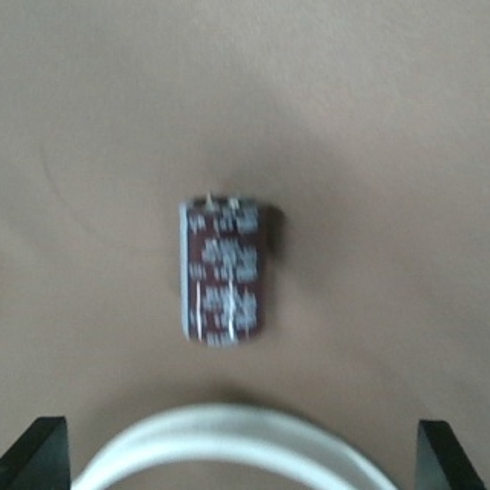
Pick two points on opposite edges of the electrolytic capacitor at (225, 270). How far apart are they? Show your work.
Real size ~ 2.7 cm
Endpoints: (181, 268), (263, 273)
Size in pixels = sqrt((263 - 181)**2 + (273 - 268)**2) = 82 px
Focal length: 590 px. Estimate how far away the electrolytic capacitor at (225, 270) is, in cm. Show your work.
Depth = focal length * real size / size in pixels = 590 * 2.7 / 82 = 19.4 cm
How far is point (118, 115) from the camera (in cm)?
21.7
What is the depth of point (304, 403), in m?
0.228
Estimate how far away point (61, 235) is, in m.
0.231
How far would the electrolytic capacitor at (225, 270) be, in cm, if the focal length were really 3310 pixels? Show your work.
Depth = focal length * real size / size in pixels = 3310 * 2.7 / 82 = 109.0 cm
